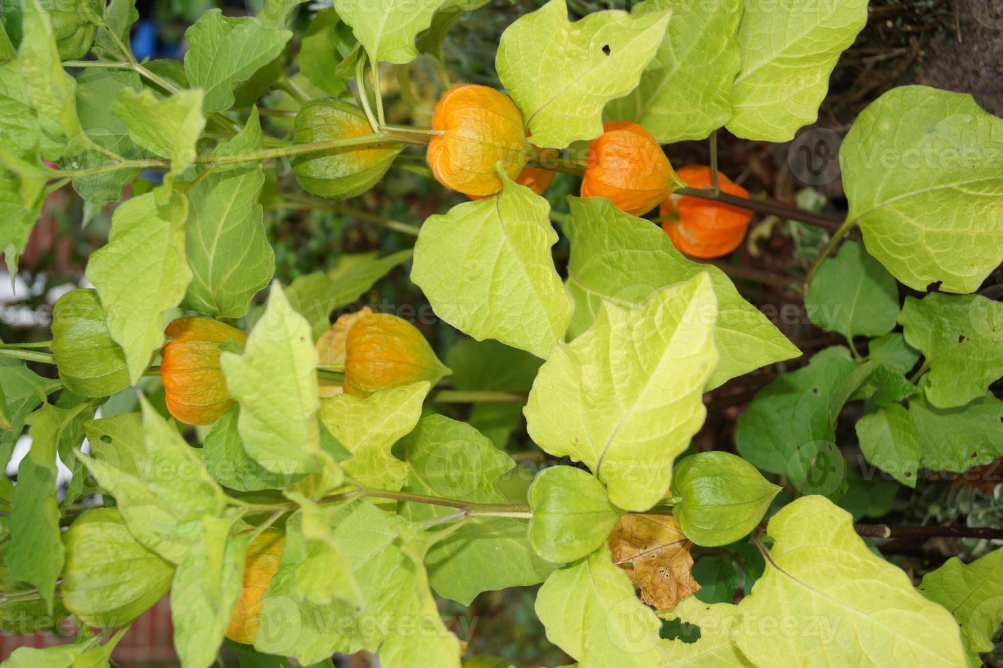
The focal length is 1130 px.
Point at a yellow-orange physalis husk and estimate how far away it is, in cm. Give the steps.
Position in the image: (256, 584)
Endpoints: (238, 642), (273, 529)
Size in pixels = sqrt((273 - 238)**2 + (642 - 529)**2) = 118 px
Real size ~ 4.5 cm
Distance = focal length * real size / size in pixels = 1130 * 4.5 / 118 = 43.1 cm
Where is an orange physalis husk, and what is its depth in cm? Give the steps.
Position in the image: (476, 140)
Endpoints: (473, 195), (480, 85)
Size in pixels = sqrt((480 - 473)**2 + (195 - 85)**2) = 110 px
Real size ~ 4.0 cm
Distance = focal length * real size / size in pixels = 1130 * 4.0 / 110 = 41.1 cm
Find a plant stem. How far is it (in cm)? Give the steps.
Position in the image: (765, 208)
Endpoints: (677, 189), (847, 230)
Size in pixels = sqrt((847 - 677)**2 + (230 - 189)**2) = 175 px
Real size ~ 7.9 cm
Distance = focal length * real size / size in pixels = 1130 * 7.9 / 175 = 51.0 cm
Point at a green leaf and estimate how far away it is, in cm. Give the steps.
Position in the image: (631, 390)
Endpoints: (584, 463), (703, 274)
Size in pixels = sqrt((703 - 584)**2 + (463 - 274)**2) = 223 px
Real size ~ 7.4 cm
Distance = focal length * real size / size in pixels = 1130 * 7.4 / 223 = 37.5 cm
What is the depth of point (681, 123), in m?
0.468
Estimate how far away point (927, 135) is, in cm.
45.6
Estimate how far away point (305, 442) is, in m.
0.363
